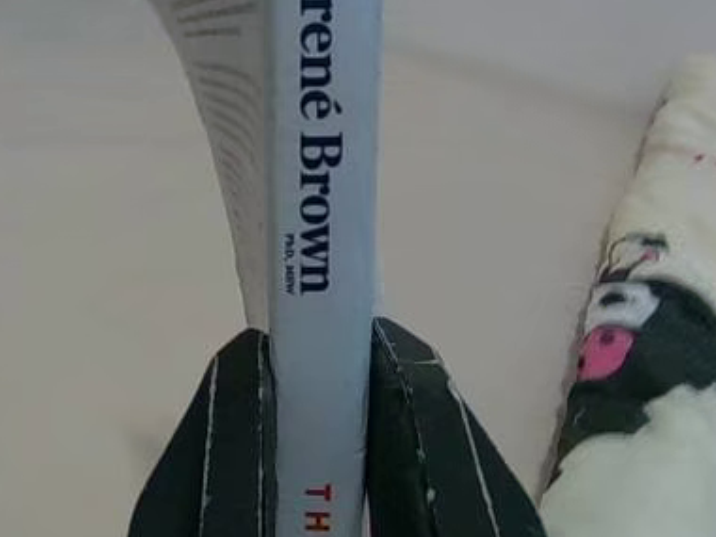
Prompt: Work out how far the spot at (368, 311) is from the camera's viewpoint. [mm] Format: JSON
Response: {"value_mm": 89}

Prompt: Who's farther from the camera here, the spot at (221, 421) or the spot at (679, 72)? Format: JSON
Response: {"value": "spot at (679, 72)"}

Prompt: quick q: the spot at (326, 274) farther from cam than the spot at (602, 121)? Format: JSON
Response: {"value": false}

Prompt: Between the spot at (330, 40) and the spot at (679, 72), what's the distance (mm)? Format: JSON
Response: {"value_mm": 903}

